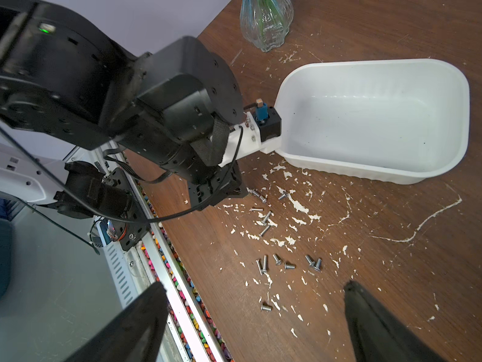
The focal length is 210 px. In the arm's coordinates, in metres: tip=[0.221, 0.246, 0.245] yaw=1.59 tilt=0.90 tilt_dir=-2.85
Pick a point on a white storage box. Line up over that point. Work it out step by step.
White storage box: at (376, 118)
Spot straight below the gripper: (306, 277)
Offset right in the picture: about 0.135 m
Offset up in the picture: about 0.223 m
Picture right, in the arm's axes = (cos(yaw), sin(yaw)) = (cos(1.59), sin(1.59)) = (-0.019, 1.000)
Picture up, in the arm's axes = (-sin(yaw), cos(yaw)) = (-1.000, -0.019)
Move = offset right * picture right + offset up * picture up = 0.135 * (-0.019, 1.000) + 0.223 * (-1.000, -0.019) = (-0.226, 0.131) m
New position = tip + move = (0.221, 0.246) + (-0.226, 0.131) = (-0.005, 0.377) m
Length of the move = sqrt((-0.226)^2 + 0.131^2) = 0.261 m
Lined up before moving (within 0.02 m)? 0.261 >= 0.02, so no
